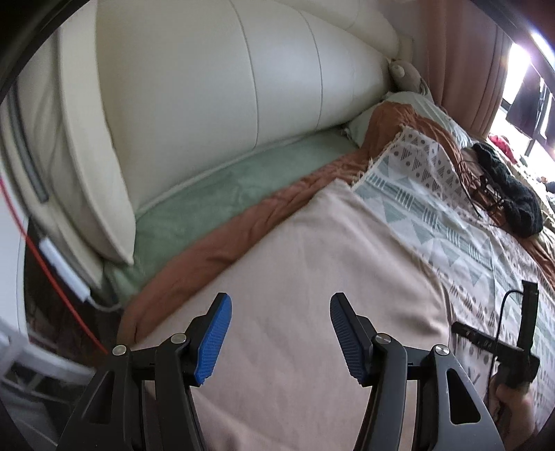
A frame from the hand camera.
How far does the camera sit from the beige garment at <312, 277>?
A) 11.4 centimeters
B) 21.6 centimeters
B
Which is farther away in this picture, the rust-brown cover at <250, 228> or the patterned blanket at <433, 215>?
A) the rust-brown cover
B) the patterned blanket
B
Does the green sheet at <222, 194> or the cream padded headboard at <207, 104> sit farther from the camera?
A) the green sheet
B) the cream padded headboard
A
Out of the surface at <159, 231> and the surface at <329, 110>, which one is the farther away?
A) the surface at <159, 231>
B) the surface at <329, 110>
B
